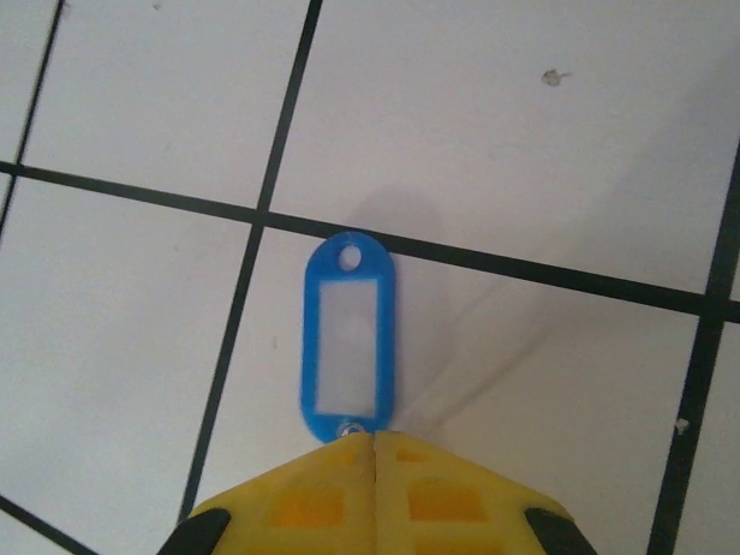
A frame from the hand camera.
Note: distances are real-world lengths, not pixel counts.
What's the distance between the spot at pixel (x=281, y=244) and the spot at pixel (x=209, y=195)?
0.027 meters
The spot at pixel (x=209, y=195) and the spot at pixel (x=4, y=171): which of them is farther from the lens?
the spot at pixel (x=4, y=171)
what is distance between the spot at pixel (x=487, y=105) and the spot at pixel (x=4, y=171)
0.160 meters
